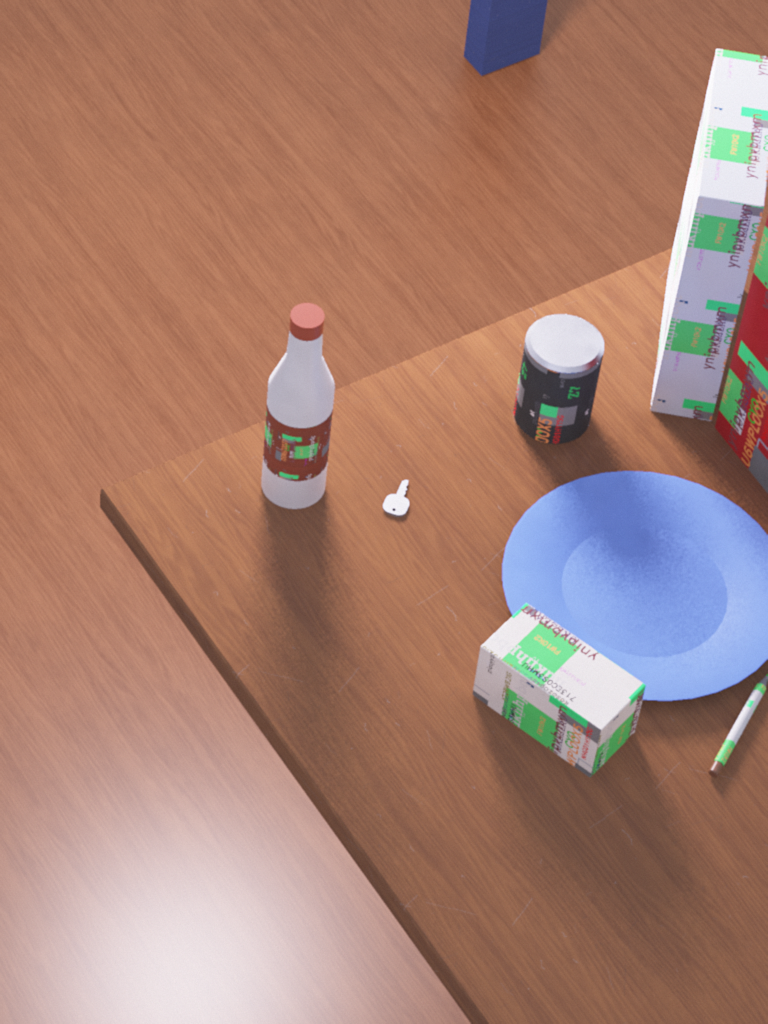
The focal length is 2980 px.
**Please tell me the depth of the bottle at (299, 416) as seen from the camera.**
~2.67m

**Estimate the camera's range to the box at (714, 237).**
~2.69m

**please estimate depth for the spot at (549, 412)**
~2.81m

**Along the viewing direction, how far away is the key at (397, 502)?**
~2.78m

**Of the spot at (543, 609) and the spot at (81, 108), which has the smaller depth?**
the spot at (543, 609)

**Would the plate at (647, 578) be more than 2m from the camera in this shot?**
yep

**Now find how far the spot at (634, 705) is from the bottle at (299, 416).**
~0.40m

